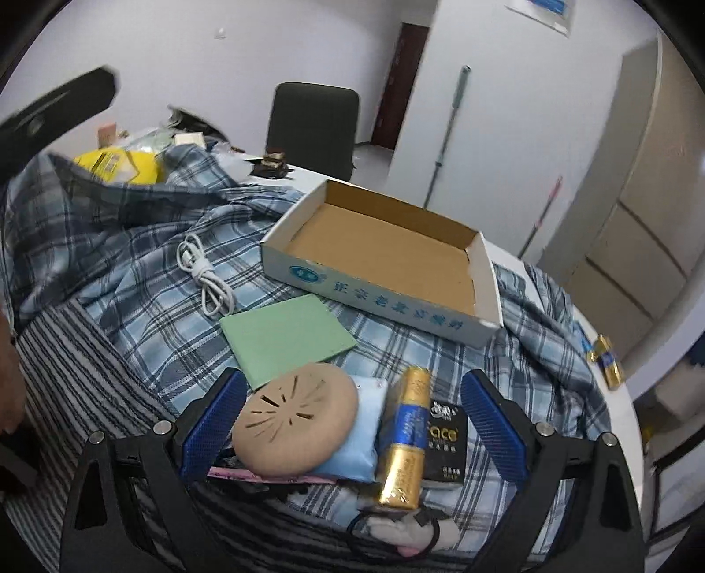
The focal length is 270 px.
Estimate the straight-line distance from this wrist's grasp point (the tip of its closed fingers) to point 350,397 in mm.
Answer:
18

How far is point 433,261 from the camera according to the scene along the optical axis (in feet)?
1.125

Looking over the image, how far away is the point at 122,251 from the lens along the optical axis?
8.49 inches

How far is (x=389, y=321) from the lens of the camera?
0.848ft

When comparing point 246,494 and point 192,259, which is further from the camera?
point 192,259

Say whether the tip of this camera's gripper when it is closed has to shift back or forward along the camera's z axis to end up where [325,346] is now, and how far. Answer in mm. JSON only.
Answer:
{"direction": "forward", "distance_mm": 85}

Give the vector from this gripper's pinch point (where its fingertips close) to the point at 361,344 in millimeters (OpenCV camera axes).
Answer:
(8, 7, 103)

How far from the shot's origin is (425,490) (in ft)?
0.491

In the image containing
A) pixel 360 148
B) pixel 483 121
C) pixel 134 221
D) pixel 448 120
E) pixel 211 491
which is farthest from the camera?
pixel 360 148

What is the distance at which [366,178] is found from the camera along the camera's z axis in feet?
9.106

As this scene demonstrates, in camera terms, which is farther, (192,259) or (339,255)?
(339,255)

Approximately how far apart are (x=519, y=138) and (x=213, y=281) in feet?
4.543

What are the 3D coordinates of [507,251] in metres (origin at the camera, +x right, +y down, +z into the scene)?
(0.849, -0.236, 1.284)

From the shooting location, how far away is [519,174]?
3.436 ft

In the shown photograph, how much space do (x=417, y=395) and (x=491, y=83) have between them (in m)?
1.413

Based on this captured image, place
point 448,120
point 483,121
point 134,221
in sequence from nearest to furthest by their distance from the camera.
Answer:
point 134,221 → point 483,121 → point 448,120

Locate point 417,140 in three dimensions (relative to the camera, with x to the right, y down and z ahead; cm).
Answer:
(34.1, -79.4, 120.7)

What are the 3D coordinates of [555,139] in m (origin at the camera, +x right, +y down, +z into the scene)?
(0.963, -0.731, 0.844)

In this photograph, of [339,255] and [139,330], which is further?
[339,255]

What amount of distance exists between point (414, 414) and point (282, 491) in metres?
0.094

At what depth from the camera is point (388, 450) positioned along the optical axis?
4.84 inches

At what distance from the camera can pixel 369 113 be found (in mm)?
3307

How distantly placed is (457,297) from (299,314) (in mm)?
184

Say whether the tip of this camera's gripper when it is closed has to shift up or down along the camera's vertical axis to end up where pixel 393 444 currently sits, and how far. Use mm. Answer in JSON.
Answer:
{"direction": "down", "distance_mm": 41}

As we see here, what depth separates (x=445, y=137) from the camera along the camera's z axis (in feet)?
3.700

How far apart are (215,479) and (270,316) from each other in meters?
0.139

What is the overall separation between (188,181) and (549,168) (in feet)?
4.652
